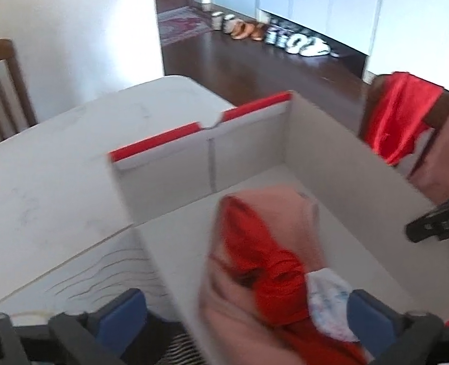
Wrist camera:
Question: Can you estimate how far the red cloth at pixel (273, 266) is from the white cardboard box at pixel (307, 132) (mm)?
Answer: 163 mm

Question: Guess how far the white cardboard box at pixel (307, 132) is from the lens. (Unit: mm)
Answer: 365 mm

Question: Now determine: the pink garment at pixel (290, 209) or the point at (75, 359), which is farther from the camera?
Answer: The pink garment at pixel (290, 209)

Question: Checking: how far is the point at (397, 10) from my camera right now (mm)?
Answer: 1536 mm

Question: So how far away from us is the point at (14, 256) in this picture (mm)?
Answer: 351 mm

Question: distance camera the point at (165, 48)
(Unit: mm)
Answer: 2390 mm

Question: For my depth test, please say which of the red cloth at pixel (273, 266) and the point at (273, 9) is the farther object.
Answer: The point at (273, 9)

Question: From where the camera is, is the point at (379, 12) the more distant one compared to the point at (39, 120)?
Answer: Yes

